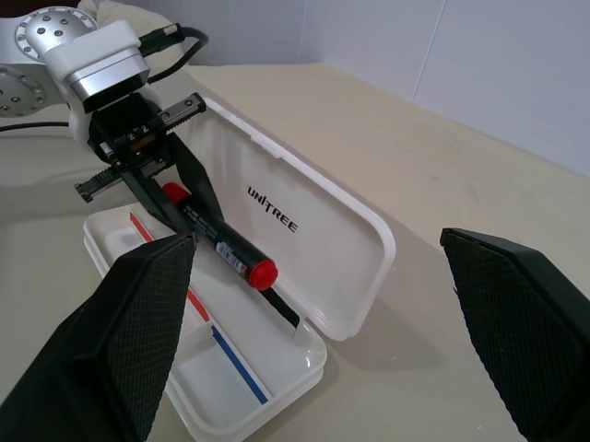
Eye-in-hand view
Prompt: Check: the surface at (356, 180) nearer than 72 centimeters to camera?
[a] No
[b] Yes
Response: b

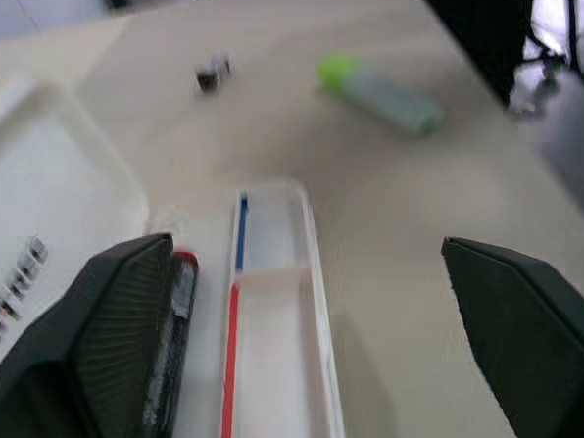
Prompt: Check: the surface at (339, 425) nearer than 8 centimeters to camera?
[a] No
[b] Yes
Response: a

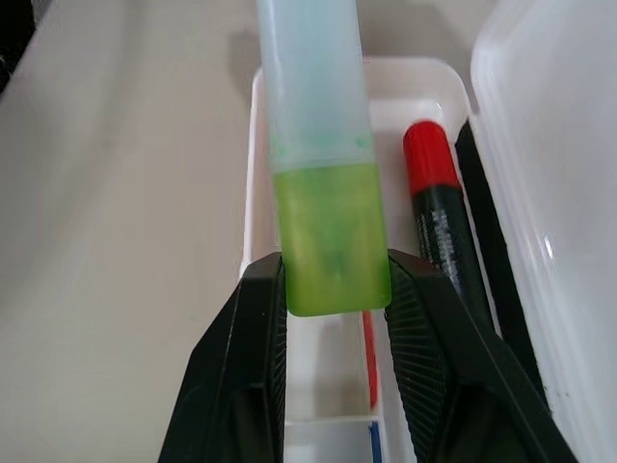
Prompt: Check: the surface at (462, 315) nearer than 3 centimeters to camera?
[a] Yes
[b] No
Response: b

